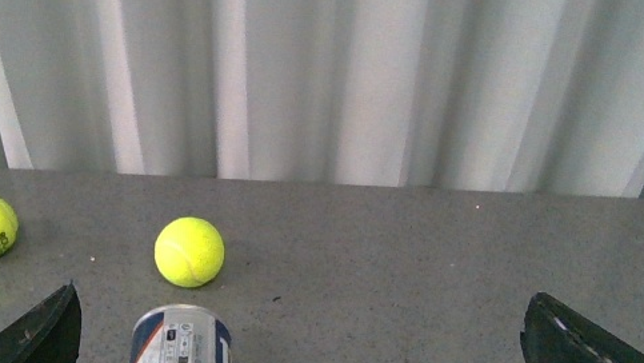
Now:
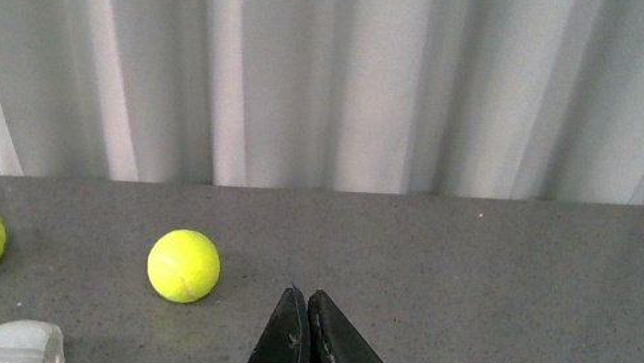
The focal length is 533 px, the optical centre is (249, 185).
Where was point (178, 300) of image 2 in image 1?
[183, 285]
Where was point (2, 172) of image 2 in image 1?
[12, 166]
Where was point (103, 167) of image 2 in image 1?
[110, 160]
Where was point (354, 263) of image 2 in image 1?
[353, 251]
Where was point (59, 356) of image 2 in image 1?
hidden
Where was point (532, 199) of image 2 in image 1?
[528, 192]
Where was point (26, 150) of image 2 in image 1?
[35, 143]
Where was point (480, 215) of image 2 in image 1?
[477, 207]
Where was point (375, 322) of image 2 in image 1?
[373, 306]
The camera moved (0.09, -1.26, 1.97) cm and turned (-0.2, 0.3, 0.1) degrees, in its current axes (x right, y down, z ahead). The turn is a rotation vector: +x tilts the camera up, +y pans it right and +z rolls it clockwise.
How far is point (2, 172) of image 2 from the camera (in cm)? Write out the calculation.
In image 1: (12, 166)
Lens distortion: small
Without the rotation = (12, 166) rotated by (0.2, -0.3, -0.1) degrees = (9, 165)
Disparity in x = 9 − 2 = 7 px, too small to triangulate
Depth by eye ≈ 71.9 cm
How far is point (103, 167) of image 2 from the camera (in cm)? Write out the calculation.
In image 1: (110, 160)
Lens distortion: small
Without the rotation = (110, 160) rotated by (0.2, -0.3, -0.1) degrees = (107, 158)
Disparity in y = 158 − 167 = -9 px, too small to triangulate
Depth by eye ≈ 73.2 cm
